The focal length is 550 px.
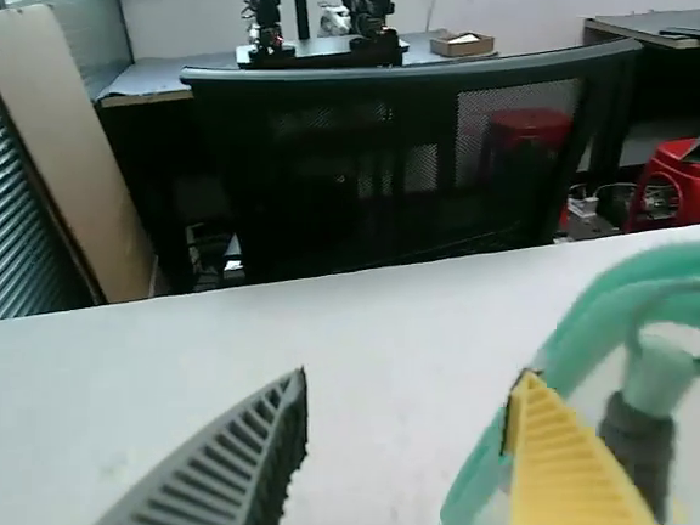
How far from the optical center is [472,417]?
1.231ft

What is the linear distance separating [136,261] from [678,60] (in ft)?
5.88

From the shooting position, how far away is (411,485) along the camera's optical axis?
1.091ft

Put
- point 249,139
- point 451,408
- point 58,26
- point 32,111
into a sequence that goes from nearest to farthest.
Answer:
point 451,408
point 249,139
point 32,111
point 58,26

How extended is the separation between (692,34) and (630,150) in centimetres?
45.7

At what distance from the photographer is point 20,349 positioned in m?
0.48

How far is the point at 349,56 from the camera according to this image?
1188 millimetres

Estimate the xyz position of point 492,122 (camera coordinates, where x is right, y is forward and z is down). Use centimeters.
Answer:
(15.5, 60.2, -15.2)

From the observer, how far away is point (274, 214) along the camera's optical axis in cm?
68.9

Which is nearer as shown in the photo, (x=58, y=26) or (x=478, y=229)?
(x=478, y=229)

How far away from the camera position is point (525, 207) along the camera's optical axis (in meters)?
0.74

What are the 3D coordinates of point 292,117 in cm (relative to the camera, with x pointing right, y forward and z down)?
(-5.8, 55.8, -14.7)

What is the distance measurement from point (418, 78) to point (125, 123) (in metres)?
1.23

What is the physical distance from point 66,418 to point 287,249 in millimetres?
373

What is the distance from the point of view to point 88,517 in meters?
0.33

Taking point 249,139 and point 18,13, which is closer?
point 249,139

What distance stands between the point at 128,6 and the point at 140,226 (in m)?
0.83

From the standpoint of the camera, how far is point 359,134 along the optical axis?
1.915 feet

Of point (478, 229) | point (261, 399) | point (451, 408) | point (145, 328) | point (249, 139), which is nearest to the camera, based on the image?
point (261, 399)

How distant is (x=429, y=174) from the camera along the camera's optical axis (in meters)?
0.65

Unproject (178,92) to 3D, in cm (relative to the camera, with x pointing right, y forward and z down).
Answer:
(-45.2, 144.9, -44.5)

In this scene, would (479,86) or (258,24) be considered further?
(258,24)

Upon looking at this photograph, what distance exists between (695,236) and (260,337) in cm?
44.4
